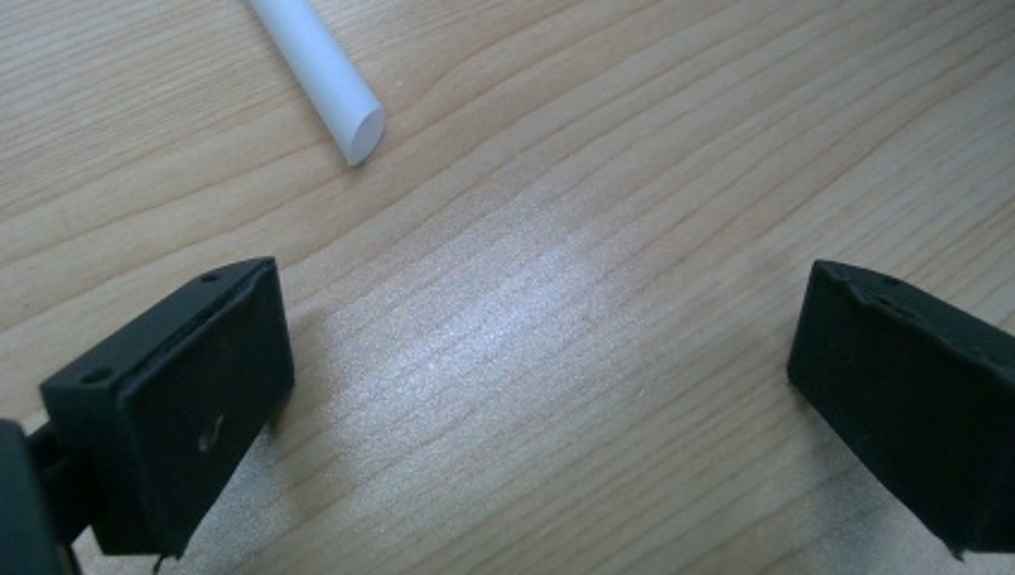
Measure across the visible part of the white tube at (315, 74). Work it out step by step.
Physical span ≈ 1.2 cm
Edges: (299, 85), (346, 56)
Apparent span = √((346 − 299)² + (85 − 56)²) = 55 px
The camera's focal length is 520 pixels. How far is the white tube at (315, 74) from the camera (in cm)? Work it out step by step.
Depth = focal length × physical span ÷ apparent span = 520 × 1.2 ÷ 55 = 11.3 cm
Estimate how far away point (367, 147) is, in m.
0.112
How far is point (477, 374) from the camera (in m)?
0.098
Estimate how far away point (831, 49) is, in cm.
13.1
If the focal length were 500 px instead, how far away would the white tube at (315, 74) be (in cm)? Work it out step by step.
Depth = focal length × physical span ÷ apparent span = 500 × 1.2 ÷ 55 = 10.9 cm
